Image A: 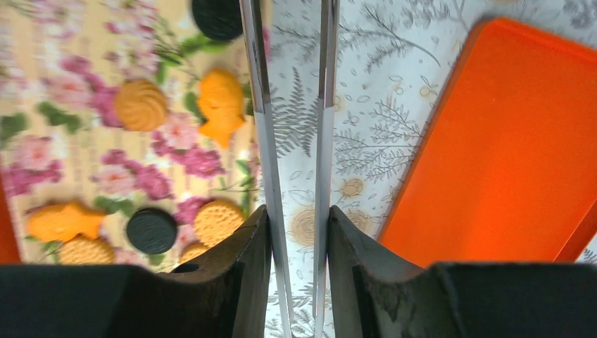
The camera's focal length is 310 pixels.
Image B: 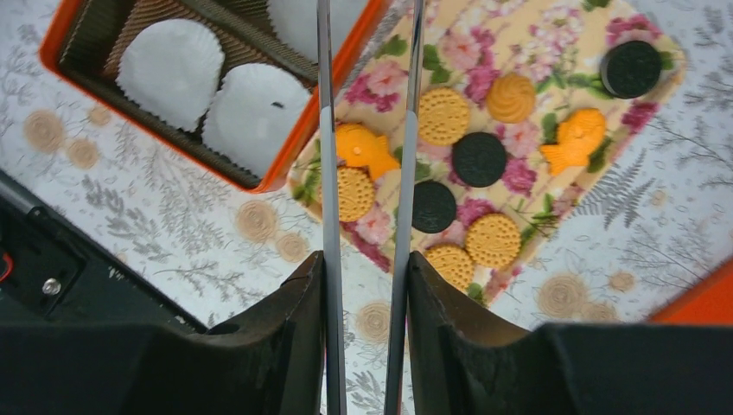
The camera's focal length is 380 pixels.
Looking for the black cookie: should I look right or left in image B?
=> right
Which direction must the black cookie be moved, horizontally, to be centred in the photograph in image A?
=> right
